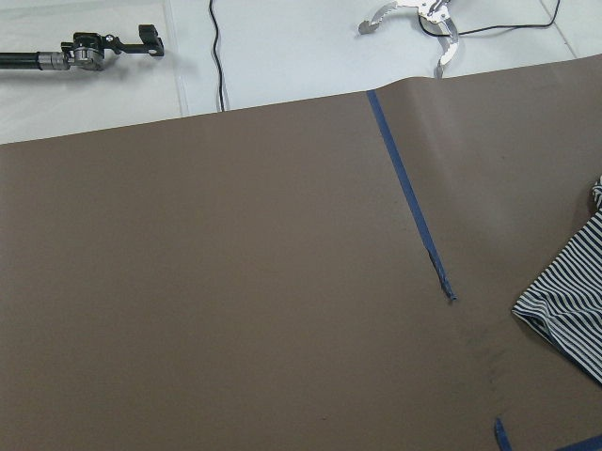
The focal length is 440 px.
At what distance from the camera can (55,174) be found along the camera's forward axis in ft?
1.410

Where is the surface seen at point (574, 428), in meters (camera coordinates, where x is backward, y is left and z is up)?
(-0.382, -0.240, -0.177)

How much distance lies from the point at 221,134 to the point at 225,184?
0.059m

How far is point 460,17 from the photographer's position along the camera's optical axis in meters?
0.712

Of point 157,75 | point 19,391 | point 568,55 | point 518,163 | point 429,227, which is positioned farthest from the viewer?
point 568,55

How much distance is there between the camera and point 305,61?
2.117 ft

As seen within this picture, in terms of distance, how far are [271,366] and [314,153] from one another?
22.1 cm

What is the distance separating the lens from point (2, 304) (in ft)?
1.247

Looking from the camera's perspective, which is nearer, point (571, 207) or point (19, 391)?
point (19, 391)

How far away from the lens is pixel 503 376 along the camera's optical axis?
1.293 ft

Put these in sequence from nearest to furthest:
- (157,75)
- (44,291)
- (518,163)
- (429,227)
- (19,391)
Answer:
(19,391)
(44,291)
(429,227)
(518,163)
(157,75)

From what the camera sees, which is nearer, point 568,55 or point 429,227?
point 429,227

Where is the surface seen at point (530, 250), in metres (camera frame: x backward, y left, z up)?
(-0.445, -0.233, -0.023)

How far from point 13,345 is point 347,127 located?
1.243 ft

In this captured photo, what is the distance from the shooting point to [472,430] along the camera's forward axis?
37.4cm

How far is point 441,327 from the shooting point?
0.406 m

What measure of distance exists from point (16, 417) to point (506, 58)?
772mm

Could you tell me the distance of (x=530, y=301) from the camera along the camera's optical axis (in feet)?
1.379

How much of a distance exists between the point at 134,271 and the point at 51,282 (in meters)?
0.072

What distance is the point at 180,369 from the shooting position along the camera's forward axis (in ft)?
1.224

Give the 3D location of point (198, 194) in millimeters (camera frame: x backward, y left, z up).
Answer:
(-435, 103, 33)

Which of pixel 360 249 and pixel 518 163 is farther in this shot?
pixel 518 163

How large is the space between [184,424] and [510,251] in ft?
1.135
